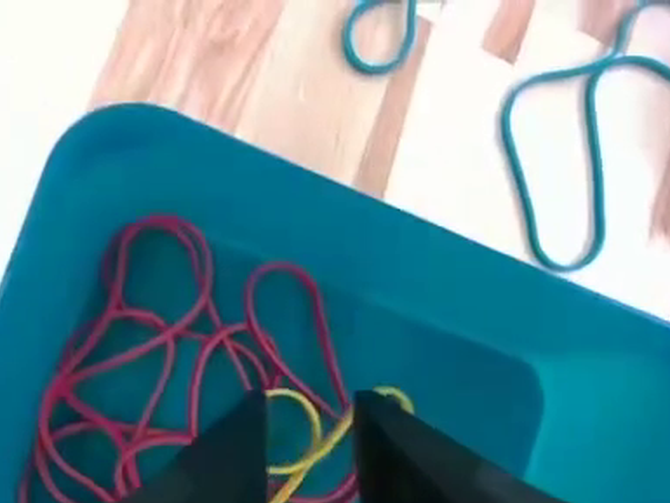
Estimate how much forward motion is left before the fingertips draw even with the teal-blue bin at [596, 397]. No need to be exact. 0.08 m
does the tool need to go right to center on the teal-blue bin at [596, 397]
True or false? true
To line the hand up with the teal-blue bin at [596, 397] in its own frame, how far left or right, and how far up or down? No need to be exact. right 0.10 m; down 0.04 m
